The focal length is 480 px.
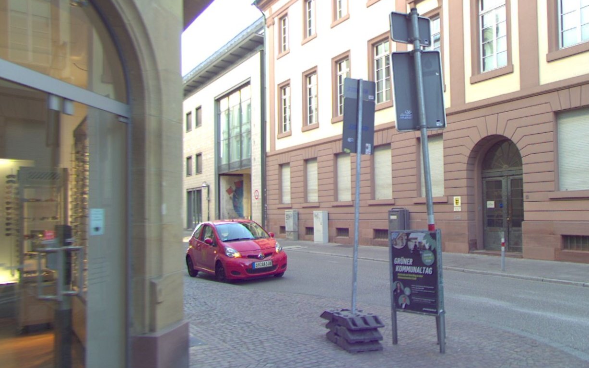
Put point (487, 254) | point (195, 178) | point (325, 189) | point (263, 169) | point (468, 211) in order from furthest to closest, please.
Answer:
point (195, 178)
point (263, 169)
point (325, 189)
point (468, 211)
point (487, 254)

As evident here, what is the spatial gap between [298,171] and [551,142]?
13920mm

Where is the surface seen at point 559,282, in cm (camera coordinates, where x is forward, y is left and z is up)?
(960, -561, -202)

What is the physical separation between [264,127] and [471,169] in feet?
51.8

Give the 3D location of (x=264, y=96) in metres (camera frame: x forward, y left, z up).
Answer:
(28.81, 1.74, 5.06)

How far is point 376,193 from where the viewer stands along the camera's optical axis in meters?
19.8

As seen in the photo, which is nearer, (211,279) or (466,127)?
(211,279)

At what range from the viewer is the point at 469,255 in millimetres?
14396

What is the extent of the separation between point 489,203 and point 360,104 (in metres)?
11.5

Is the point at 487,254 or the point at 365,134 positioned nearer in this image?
the point at 365,134

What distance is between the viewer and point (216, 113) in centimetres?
3560

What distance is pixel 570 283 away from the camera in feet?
31.2

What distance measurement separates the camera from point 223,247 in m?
11.1

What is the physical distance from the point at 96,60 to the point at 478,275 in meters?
9.67

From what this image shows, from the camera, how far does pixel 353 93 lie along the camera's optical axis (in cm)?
561

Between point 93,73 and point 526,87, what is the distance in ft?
42.0

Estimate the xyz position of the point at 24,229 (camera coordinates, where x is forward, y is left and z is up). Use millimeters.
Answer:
(6195, 3342, -545)

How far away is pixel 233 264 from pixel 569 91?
9.91 m

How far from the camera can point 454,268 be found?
12.6m

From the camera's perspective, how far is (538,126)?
13.2m

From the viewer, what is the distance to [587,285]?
932cm

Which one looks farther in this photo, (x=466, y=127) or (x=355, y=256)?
(x=466, y=127)

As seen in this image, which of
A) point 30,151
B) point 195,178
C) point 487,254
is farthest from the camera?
point 195,178
